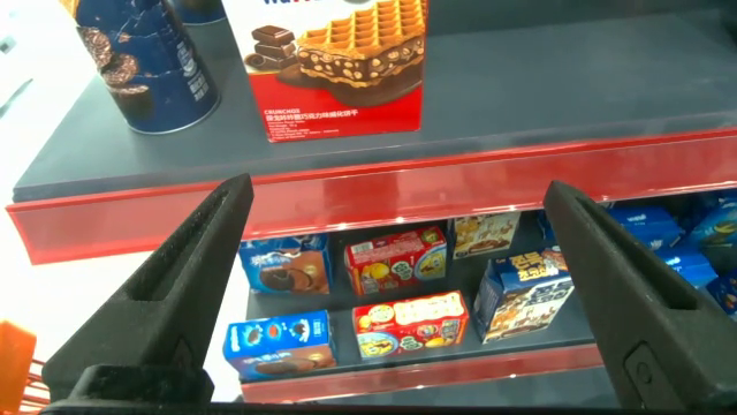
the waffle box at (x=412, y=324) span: 5.7 in.
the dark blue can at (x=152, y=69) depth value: 8.7 in.
